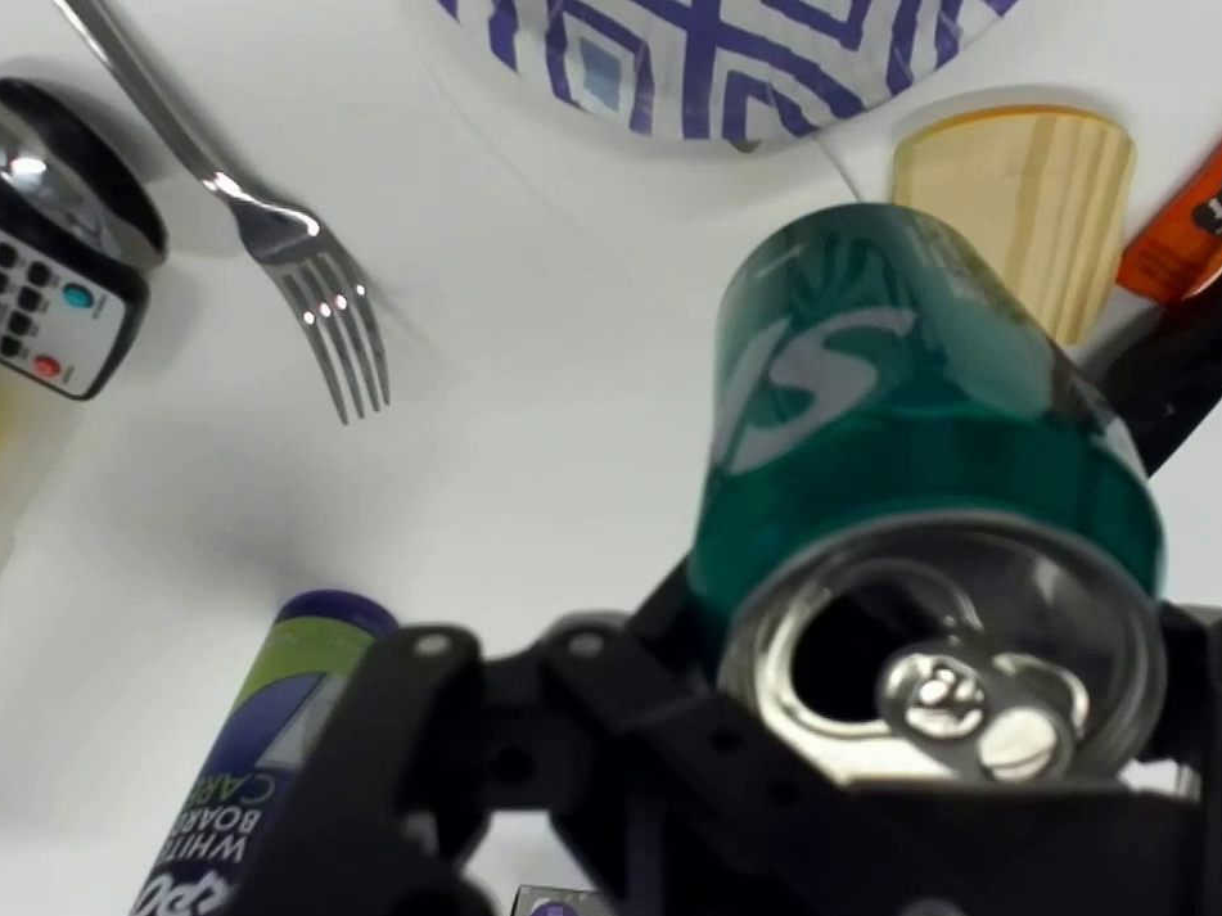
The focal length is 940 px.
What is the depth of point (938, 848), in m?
0.087
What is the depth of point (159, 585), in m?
0.362
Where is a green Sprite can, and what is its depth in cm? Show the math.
Position in the image: (923, 567)
Edges: (704, 493), (1149, 493)
Apparent size = 1149 − 704 = 445 px
Actual size ≈ 5.7 cm
Distance from the camera = focal length × actual size / apparent size = 940 × 5.7 / 445 = 12.0 cm
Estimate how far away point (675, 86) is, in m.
0.217
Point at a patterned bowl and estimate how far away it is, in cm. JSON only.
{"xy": [689, 68], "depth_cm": 21.4}
